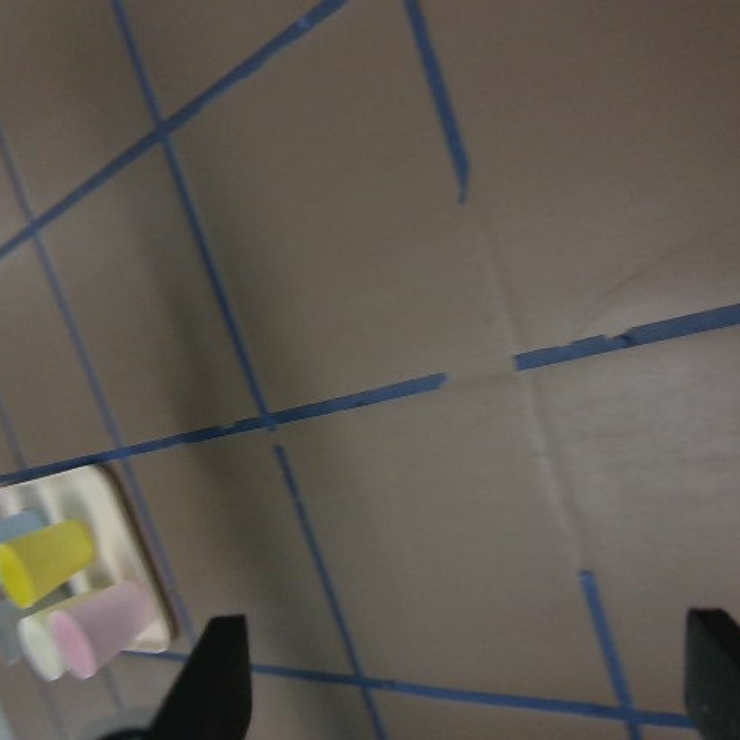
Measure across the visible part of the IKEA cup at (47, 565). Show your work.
Physical size ≈ 6.4 cm
Edge pixels: (35, 532), (56, 587)
Size in the image = √((56 - 35)² + (587 - 532)²) = 59 px
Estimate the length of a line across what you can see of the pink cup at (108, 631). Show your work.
Physical size ≈ 6.3 cm
Edge pixels: (92, 596), (118, 652)
Size in the image = √((118 - 92)² + (652 - 596)²) = 62 px
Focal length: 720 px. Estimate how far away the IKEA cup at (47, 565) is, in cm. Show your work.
Depth = focal length × physical size / size in the image = 720 × 6.4 / 59 = 78.1 cm
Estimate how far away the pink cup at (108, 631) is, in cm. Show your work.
Depth = focal length × physical size / size in the image = 720 × 6.3 / 62 = 73.2 cm
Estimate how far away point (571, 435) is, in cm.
41.9
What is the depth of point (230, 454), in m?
0.623
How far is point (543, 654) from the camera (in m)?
0.484
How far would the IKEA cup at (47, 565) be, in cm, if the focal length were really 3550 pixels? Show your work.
Depth = focal length × physical size / size in the image = 3550 × 6.4 / 59 = 385.1 cm
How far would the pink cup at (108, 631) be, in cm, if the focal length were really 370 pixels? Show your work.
Depth = focal length × physical size / size in the image = 370 × 6.3 / 62 = 37.6 cm
